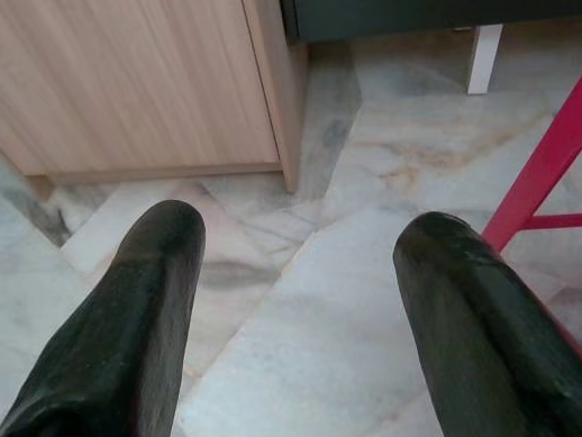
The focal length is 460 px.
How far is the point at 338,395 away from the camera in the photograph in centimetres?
64.8

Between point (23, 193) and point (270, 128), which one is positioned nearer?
point (270, 128)

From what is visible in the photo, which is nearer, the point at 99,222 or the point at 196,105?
the point at 196,105

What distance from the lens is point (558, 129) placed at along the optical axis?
439 millimetres

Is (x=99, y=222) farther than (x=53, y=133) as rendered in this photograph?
Yes

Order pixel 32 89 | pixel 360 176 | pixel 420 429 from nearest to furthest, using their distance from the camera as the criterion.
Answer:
1. pixel 420 429
2. pixel 32 89
3. pixel 360 176

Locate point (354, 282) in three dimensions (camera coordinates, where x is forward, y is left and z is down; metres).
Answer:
(0.752, -0.103, 0.104)

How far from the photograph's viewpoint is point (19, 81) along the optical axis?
70.2 centimetres

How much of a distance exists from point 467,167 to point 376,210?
0.637 feet

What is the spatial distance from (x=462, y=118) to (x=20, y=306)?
0.93 meters

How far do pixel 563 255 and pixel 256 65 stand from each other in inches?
21.97

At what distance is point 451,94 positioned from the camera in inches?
38.79

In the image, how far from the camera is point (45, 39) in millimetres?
635

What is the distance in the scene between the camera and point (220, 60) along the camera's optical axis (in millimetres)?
644

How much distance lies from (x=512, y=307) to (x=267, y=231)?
30.45 inches

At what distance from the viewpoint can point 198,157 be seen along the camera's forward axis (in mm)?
814

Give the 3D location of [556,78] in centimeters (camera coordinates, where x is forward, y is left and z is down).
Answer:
(96.7, -55.3, -29.3)

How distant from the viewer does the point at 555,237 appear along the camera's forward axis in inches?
29.66

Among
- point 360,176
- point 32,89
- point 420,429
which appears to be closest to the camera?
point 420,429

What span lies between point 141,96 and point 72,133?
0.18 m

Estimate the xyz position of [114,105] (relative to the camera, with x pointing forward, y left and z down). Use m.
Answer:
(0.728, 0.291, -0.187)

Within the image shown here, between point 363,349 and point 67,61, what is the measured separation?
24.41 inches

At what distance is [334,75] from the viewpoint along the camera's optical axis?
1083mm
